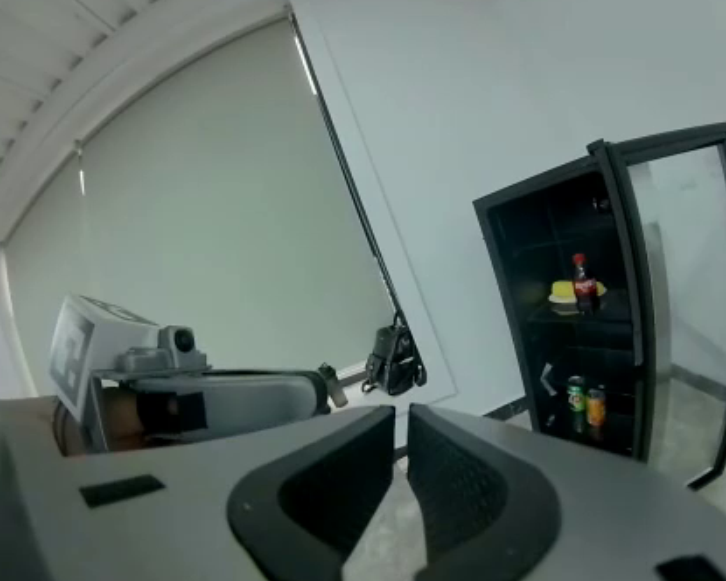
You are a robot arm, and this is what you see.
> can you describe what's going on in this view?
a gripper with two black fingers is in the foreground of a bright room with white walls and a big pale window blind. on the right there's a black fridge with its door open and some drinks and a yellow item on its shelves. a dark backpack sits by the wall, and another device with a small camera on it is on the left.
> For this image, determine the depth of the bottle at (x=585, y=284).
~0.52 m.
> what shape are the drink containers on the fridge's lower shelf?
cylindrical, like cans
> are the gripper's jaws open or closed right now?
they look almost closed, with just a narrow gap between the tips.
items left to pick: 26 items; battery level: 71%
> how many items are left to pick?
there are 26 items left to pick.
